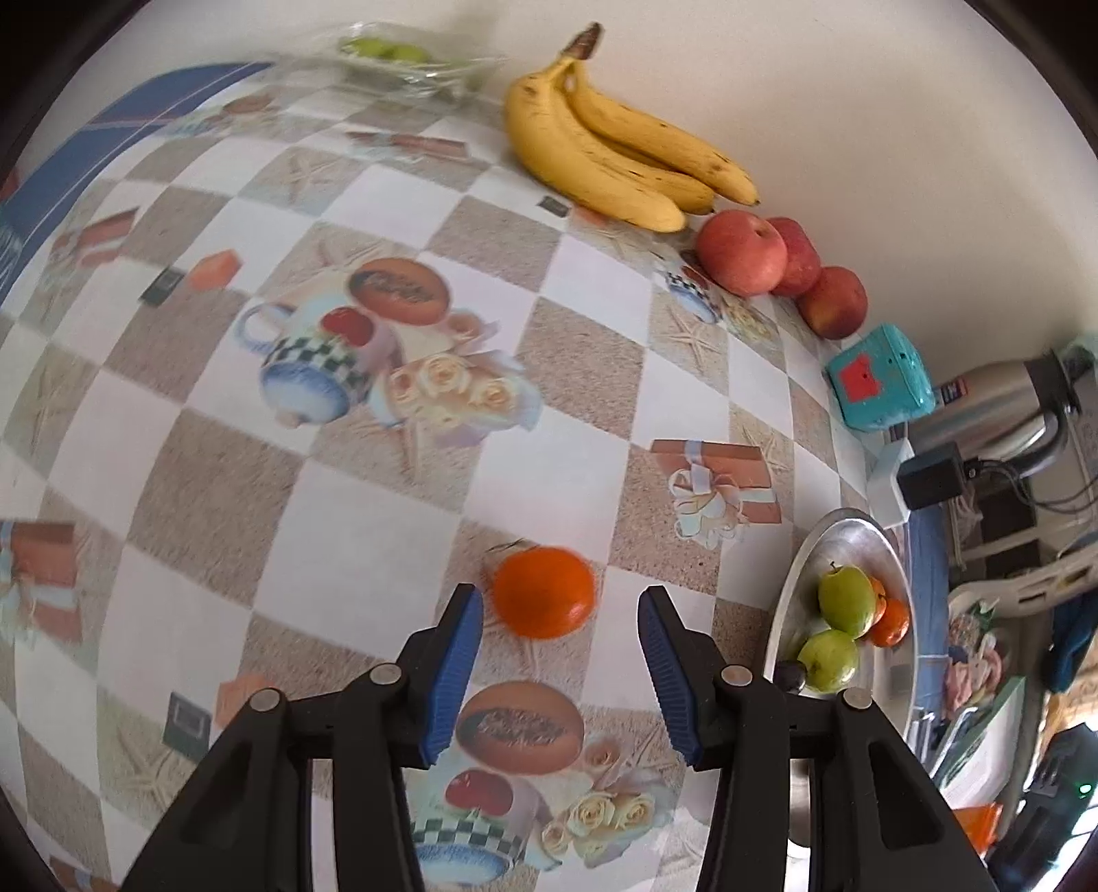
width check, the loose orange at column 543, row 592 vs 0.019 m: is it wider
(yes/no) Yes
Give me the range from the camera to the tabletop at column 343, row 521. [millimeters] 141
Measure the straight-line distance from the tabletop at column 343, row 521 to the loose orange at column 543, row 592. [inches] 3.0
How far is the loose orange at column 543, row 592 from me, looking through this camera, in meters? 0.139
